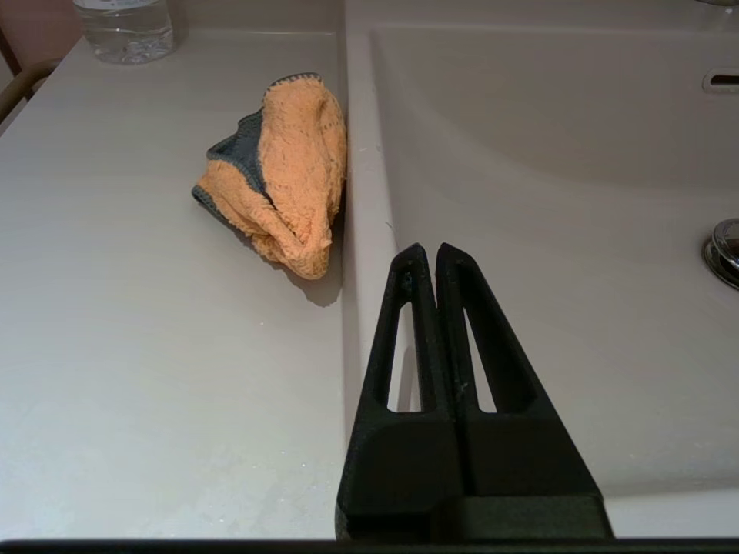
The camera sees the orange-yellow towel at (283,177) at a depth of 22 cm.
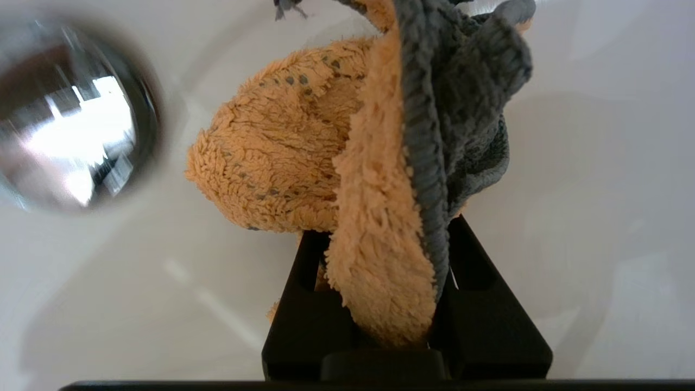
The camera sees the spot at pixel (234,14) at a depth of 13 cm.
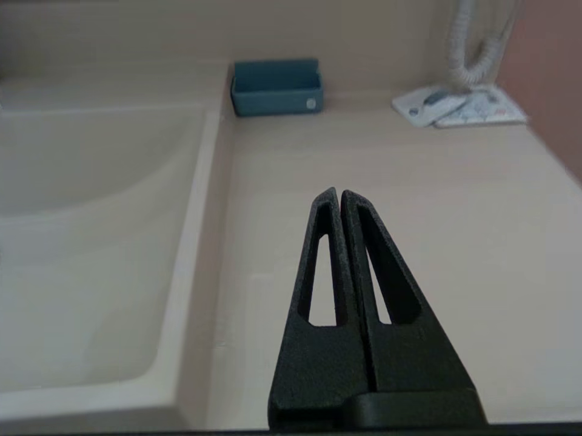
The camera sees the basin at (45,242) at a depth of 45 cm.
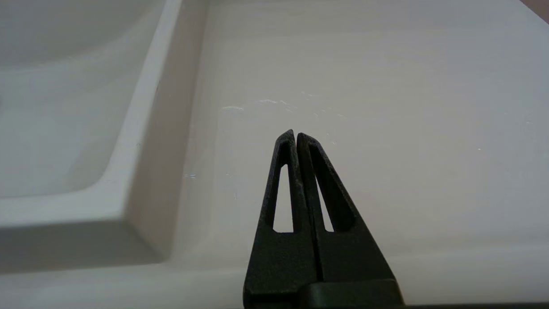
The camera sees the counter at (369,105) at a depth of 25 cm.
